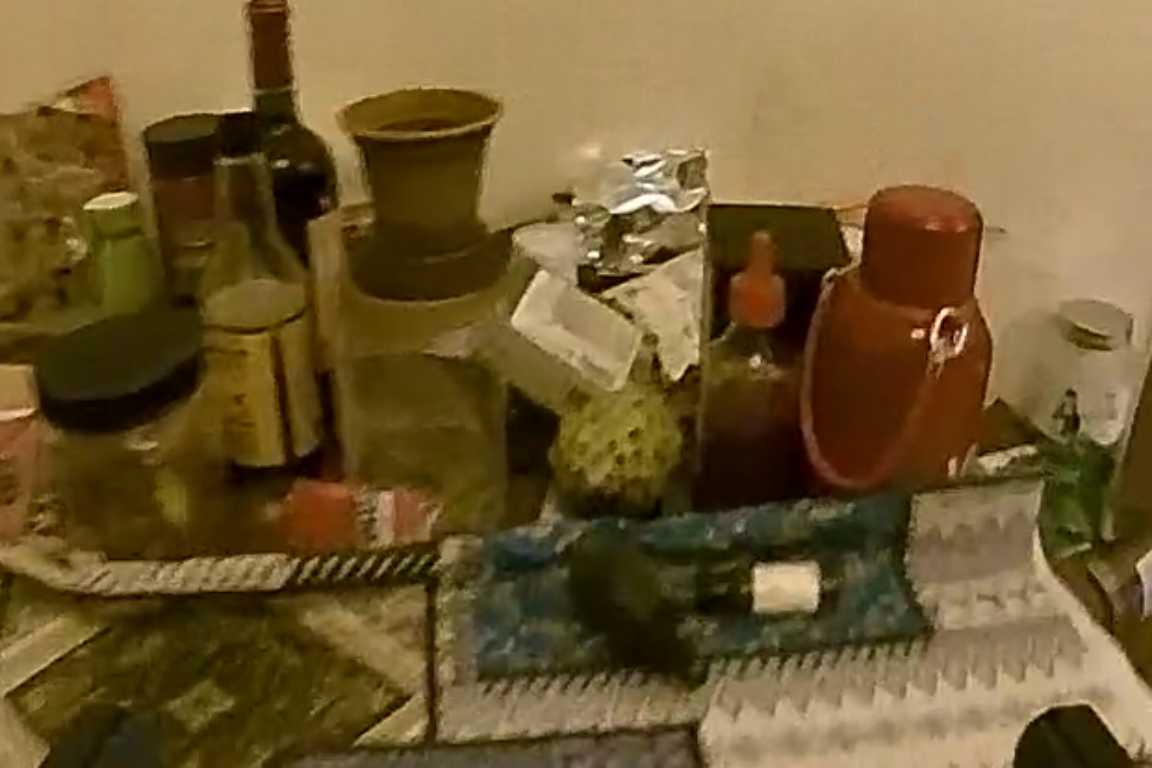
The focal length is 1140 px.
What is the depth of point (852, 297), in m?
0.595
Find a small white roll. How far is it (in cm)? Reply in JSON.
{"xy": [785, 590], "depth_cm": 57.7}
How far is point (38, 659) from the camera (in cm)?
52.7
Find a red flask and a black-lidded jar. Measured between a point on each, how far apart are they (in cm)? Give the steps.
Red flask: at (896, 349), depth ≈ 57.3 cm
Black-lidded jar: at (117, 423), depth ≈ 51.2 cm
Offset across the image ≈ 38.4 cm
Depth offset = 57.3 − 51.2 = 6.1 cm
Straight-line distance = √(offset across the image² + depth offset²) = √(38.4² + 6.1²) = 38.9 cm
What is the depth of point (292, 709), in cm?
52.7
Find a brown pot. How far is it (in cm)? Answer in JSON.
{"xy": [423, 182], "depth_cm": 56.0}
